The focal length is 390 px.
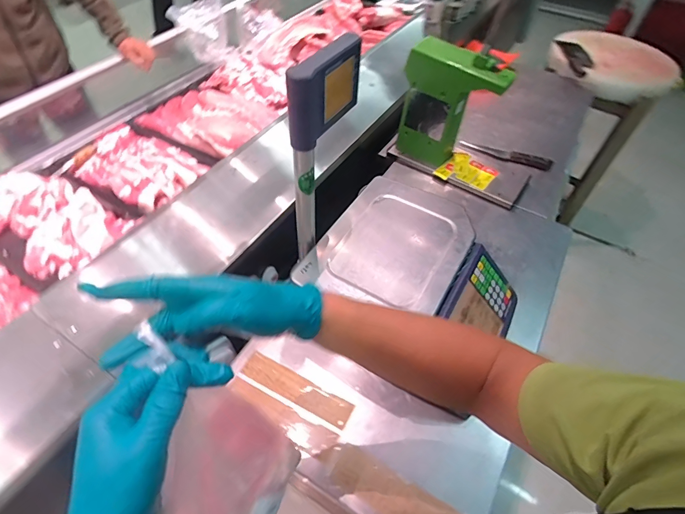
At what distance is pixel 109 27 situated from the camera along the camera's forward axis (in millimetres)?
1266

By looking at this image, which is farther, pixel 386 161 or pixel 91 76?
pixel 91 76

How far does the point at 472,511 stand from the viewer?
0.598 m

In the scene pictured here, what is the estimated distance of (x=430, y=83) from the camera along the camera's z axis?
917 millimetres

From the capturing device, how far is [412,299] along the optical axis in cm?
66.6

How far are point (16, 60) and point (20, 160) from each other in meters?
0.336

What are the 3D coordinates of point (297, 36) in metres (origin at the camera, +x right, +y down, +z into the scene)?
(-0.192, -0.930, 1.640)

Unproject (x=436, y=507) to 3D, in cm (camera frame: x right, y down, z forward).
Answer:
(14.6, 38.9, 60.4)

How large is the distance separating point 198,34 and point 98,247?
2.852 feet

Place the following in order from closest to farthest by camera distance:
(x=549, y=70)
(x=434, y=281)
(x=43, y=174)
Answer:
(x=434, y=281) → (x=43, y=174) → (x=549, y=70)

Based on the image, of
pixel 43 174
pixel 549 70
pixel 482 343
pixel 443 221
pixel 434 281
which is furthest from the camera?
pixel 549 70

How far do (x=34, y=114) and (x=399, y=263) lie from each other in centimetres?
146.4

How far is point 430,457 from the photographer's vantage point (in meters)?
0.641

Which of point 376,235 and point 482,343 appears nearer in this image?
point 482,343

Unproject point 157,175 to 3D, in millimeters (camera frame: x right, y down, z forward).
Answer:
(-548, -240, 1150)

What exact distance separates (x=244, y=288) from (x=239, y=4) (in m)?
1.609

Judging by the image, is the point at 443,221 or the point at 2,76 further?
the point at 2,76

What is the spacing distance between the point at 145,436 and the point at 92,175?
127.8 cm

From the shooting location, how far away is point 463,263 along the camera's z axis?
0.750m

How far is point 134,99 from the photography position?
5.175 ft

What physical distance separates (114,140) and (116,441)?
137.5 cm

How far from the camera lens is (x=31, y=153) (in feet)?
4.499

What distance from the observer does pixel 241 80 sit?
4.737 feet
